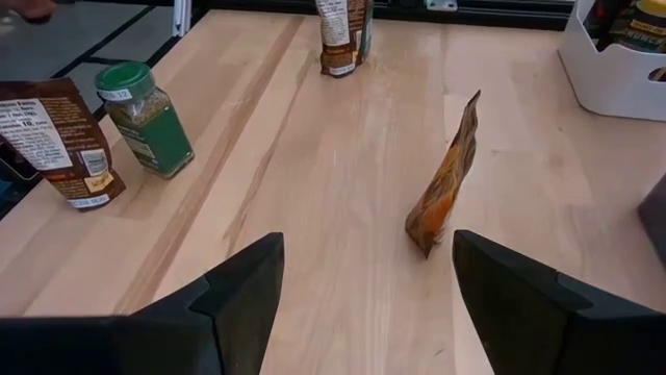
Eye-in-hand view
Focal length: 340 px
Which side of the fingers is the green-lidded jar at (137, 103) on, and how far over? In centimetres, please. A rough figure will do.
left by 18 centimetres

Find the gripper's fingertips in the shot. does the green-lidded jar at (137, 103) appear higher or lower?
higher

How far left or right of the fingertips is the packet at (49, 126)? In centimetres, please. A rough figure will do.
left by 25 centimetres

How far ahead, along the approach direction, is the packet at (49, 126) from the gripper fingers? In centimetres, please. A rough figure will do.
18 centimetres

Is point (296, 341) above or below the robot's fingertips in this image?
below

